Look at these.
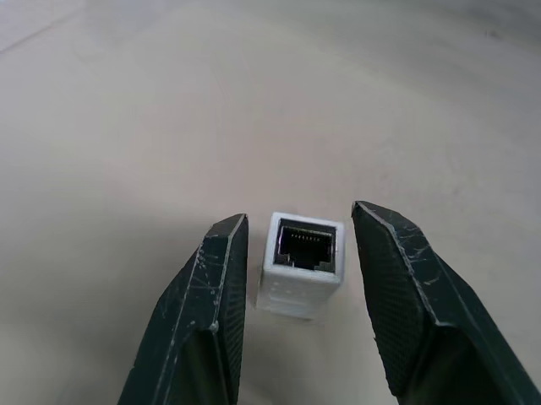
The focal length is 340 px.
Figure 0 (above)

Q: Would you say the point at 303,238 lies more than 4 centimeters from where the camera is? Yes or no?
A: yes
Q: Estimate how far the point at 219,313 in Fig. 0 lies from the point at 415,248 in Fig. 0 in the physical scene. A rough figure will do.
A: about 4 centimeters
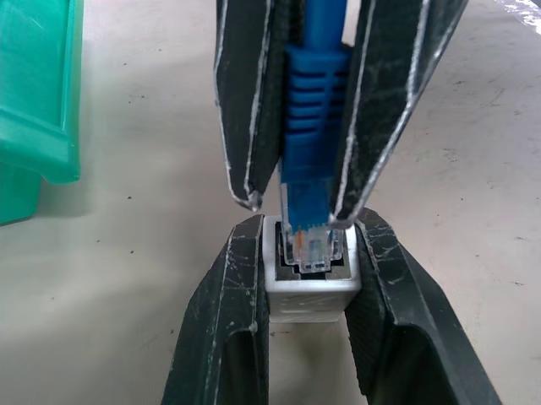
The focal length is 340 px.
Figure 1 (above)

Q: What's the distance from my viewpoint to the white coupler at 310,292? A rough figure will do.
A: about 7 centimeters
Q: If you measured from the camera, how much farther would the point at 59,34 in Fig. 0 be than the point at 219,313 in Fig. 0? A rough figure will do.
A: about 12 centimeters
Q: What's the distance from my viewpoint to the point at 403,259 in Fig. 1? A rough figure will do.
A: about 7 centimeters
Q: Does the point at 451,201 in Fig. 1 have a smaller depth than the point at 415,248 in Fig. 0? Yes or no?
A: no
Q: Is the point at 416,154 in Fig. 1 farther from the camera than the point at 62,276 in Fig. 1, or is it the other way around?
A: the point at 416,154 in Fig. 1
